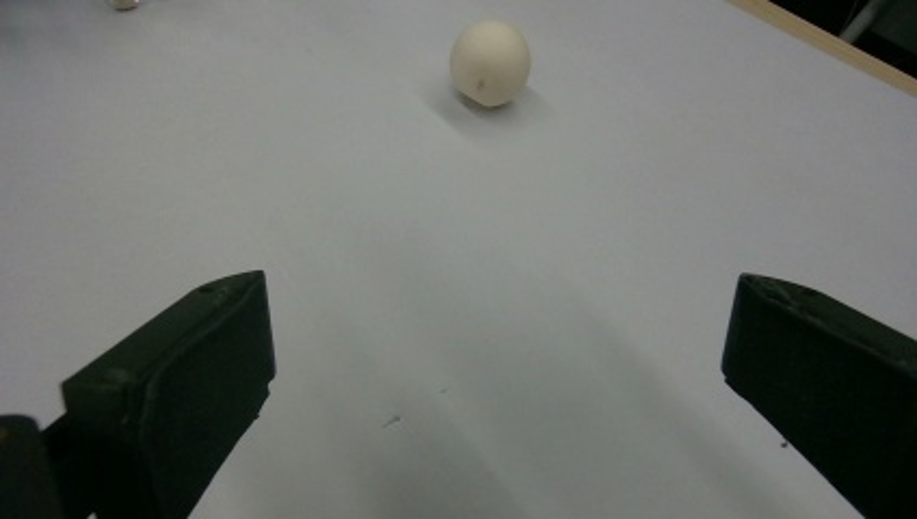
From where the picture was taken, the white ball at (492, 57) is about 21.5 cm away.
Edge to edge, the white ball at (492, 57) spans 3.9 cm.
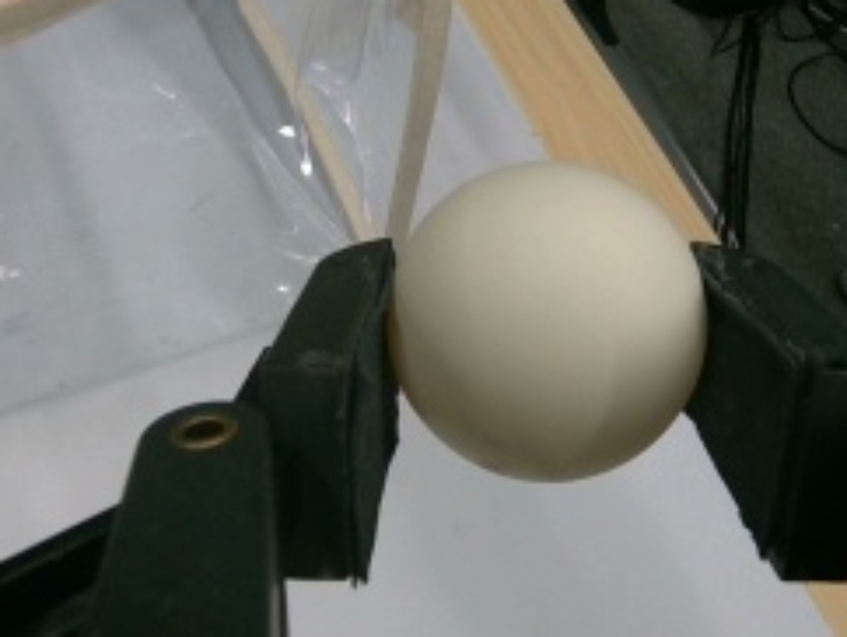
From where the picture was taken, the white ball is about 8.5 cm away.
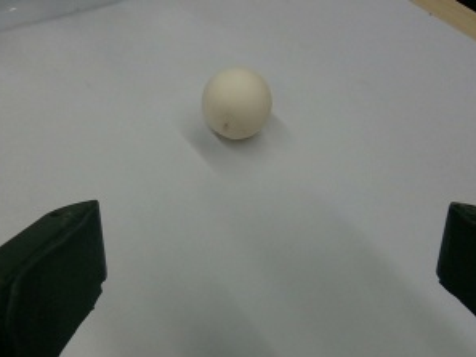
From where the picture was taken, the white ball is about 18.2 cm away.
